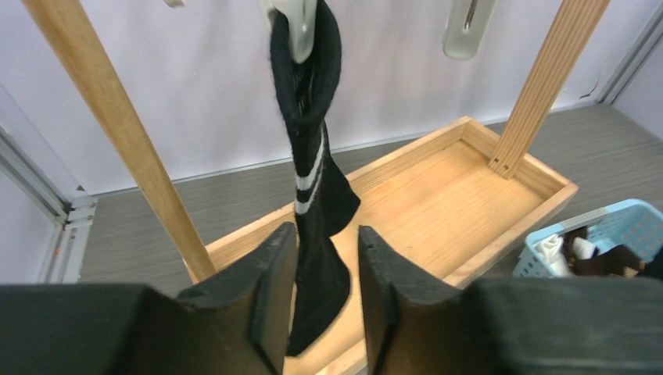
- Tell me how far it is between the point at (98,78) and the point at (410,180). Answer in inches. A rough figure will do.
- ~21 in
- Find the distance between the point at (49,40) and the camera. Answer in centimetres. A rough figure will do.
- That's 13 cm.
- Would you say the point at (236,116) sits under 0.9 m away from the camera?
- yes
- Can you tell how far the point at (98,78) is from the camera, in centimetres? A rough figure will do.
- It's 14 cm away.
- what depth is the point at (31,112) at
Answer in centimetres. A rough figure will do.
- It's 48 cm away.
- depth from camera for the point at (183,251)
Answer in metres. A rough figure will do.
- It's roughly 0.24 m from the lens.
